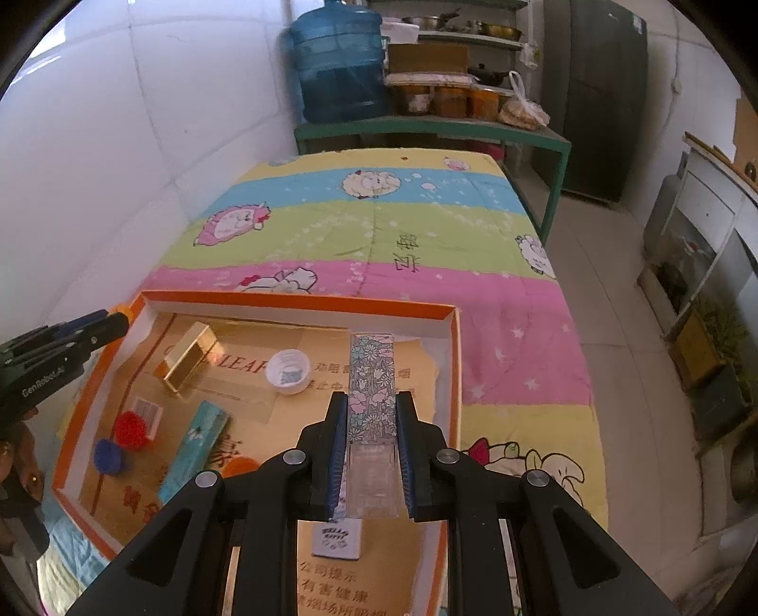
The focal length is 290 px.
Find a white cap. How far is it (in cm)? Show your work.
Position in the image: (287, 371)
Edges: (274, 386), (306, 354)
Size in pixels = √((306 - 274)² + (386 - 354)²) = 45 px
Actual size ≈ 3.0 cm
Distance = focal length · actual size / size in pixels = 290 · 3.0 / 45 = 19.3 cm
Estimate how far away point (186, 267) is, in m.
0.305
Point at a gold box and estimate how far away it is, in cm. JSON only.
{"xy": [189, 357], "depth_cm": 19.4}
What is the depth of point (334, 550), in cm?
11.5
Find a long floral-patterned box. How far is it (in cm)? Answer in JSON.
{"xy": [371, 385], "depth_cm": 12.0}
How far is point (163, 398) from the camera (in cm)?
18.3
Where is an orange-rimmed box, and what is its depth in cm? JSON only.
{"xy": [303, 302], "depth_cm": 20.5}
